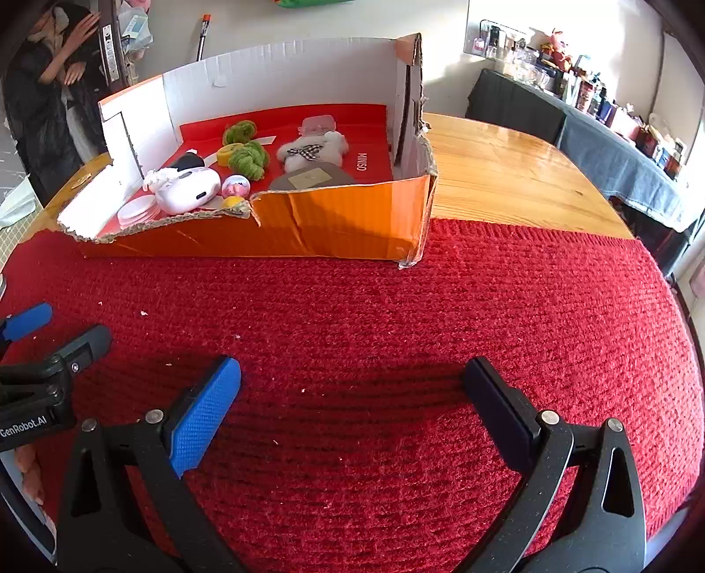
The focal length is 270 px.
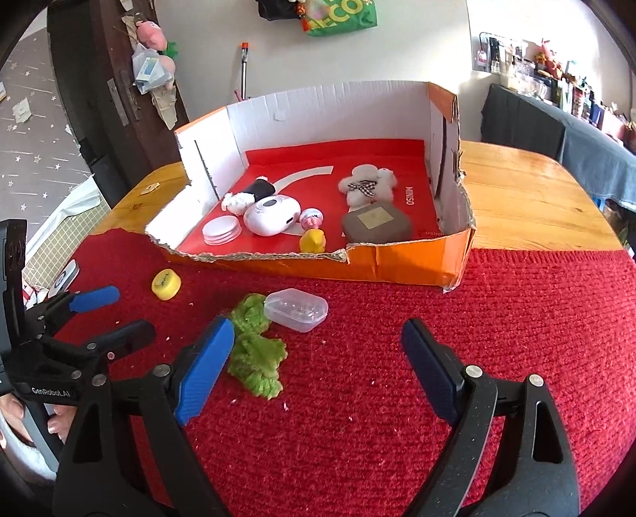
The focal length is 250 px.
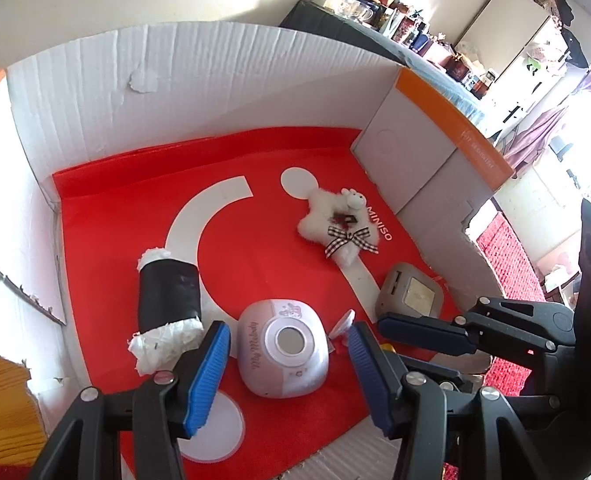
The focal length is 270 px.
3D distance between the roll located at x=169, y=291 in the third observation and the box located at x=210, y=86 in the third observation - 12.2 centimetres
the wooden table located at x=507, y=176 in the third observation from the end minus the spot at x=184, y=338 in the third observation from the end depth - 11.1 centimetres
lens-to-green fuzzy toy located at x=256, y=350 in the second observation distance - 12.5 centimetres
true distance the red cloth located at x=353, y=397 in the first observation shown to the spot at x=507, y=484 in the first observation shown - 7.9 centimetres
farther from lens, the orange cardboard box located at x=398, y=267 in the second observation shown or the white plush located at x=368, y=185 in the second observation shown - the white plush
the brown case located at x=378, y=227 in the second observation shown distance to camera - 17.3 centimetres
